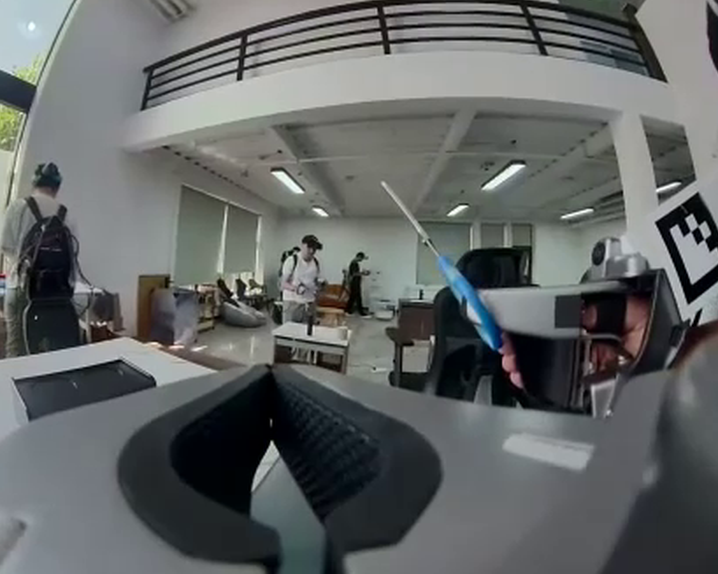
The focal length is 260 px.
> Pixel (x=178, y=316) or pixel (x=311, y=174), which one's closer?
pixel (x=178, y=316)
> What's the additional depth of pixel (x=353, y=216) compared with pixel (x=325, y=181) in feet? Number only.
4.1
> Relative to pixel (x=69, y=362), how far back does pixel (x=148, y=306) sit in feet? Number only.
8.1
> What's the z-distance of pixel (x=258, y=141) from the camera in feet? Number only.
9.2
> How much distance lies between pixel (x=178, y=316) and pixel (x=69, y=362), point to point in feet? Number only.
9.8
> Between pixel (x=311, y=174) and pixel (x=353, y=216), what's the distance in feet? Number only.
6.7
